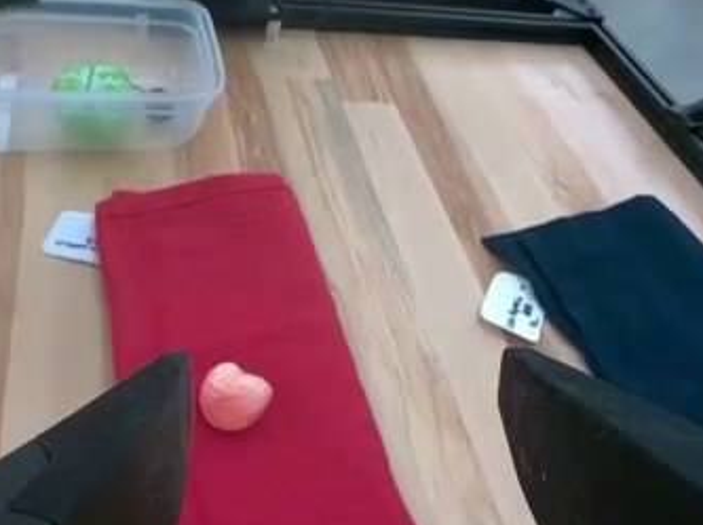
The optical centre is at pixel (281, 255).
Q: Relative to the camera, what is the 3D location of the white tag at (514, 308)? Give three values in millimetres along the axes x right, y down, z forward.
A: (135, 31, 401)
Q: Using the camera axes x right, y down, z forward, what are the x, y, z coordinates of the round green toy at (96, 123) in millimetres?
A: (-114, -81, 416)
